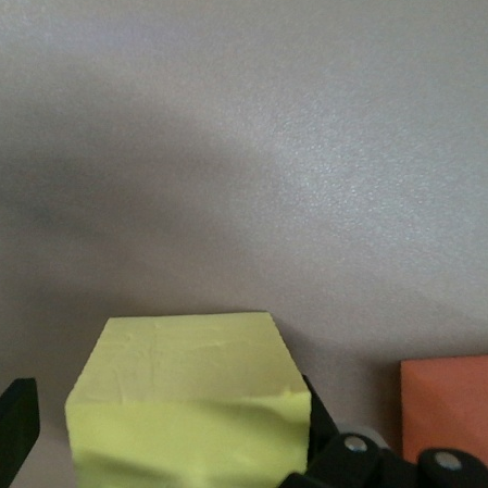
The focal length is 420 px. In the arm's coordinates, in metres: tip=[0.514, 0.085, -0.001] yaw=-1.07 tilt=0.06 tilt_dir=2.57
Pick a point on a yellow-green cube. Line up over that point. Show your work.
Yellow-green cube: at (183, 370)
Going straight down, the gripper lands at: (162, 382)
Error right in the image ≈ 0.010 m
Error up in the image ≈ 0.025 m
Image right, in the arm's axes = (cos(yaw), sin(yaw)) = (cos(-1.07), sin(-1.07)) = (0.480, -0.877)
Image up, in the arm's axes = (-sin(yaw), cos(yaw)) = (0.877, 0.480)
Move = error right · image right + error up · image up = 0.010 · (0.480, -0.877) + 0.025 · (0.877, 0.480) = (0.027, 0.003) m
Target = tip + move = (0.514, 0.085) + (0.027, 0.003) = (0.541, 0.088) m
Distance to move = √(0.027² + 0.003²) = 0.027 m
Lined up already (within 0.02 m)? 0.027 ≥ 0.02, so no
